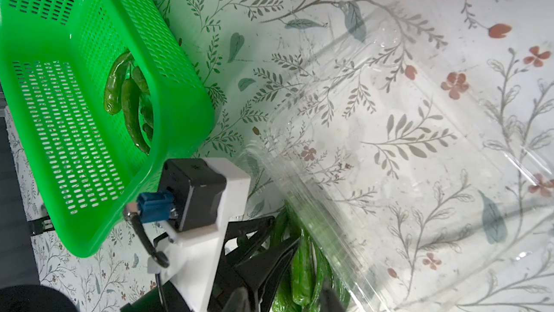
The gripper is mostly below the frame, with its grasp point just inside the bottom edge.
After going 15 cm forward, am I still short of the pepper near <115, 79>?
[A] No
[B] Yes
B
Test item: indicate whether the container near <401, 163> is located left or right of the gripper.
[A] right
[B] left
A
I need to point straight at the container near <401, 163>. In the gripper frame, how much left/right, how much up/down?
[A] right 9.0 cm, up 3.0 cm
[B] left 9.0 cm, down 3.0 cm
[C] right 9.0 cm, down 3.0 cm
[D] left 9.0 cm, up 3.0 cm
C
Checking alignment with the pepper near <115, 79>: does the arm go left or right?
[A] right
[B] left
B
